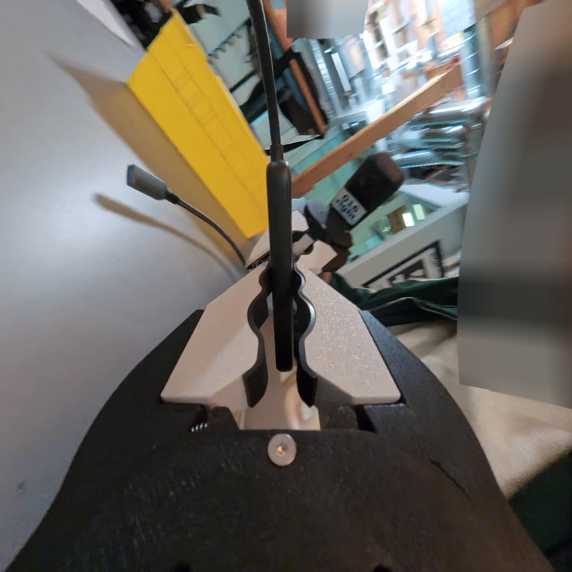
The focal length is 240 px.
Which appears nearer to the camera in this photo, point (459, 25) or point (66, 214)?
point (66, 214)

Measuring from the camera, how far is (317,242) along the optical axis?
0.821 ft

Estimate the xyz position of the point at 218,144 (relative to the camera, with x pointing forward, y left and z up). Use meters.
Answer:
(0.352, 0.099, 0.207)

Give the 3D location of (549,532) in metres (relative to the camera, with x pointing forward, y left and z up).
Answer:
(0.184, -0.202, -0.189)

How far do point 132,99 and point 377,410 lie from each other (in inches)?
16.70

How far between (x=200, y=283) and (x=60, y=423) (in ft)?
0.473

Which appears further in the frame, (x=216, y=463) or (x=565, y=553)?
(x=565, y=553)

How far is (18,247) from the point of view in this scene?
104 millimetres

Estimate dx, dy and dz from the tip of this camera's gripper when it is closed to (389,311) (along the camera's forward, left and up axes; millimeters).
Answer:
(268, -181, -60)

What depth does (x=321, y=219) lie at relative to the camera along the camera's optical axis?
0.894 feet

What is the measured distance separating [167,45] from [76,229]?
30.4 centimetres

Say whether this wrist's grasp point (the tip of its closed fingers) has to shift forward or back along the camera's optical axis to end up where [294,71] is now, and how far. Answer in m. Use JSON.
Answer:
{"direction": "forward", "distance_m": 1.221}

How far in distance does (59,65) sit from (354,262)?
3.350m

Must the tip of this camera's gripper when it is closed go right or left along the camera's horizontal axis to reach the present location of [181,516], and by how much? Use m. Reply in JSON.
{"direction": "left", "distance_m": 0.018}

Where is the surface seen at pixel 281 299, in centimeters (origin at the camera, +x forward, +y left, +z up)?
(12.6, 0.3, -0.7)

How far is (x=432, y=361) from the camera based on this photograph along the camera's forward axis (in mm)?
316

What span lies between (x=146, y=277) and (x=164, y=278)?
0.016 metres

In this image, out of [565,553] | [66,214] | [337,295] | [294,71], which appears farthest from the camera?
[294,71]

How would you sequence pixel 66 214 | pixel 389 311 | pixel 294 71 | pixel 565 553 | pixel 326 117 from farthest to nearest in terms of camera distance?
pixel 326 117
pixel 294 71
pixel 389 311
pixel 565 553
pixel 66 214

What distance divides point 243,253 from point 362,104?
5429 millimetres

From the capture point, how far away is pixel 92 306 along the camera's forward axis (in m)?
0.119

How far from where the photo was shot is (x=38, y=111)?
156mm

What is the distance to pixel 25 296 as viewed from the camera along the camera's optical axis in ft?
0.318

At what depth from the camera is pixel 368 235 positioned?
4.628m

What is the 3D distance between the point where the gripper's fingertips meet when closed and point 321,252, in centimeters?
10.0

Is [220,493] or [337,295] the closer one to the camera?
[220,493]

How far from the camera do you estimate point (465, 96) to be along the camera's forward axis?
2570 mm
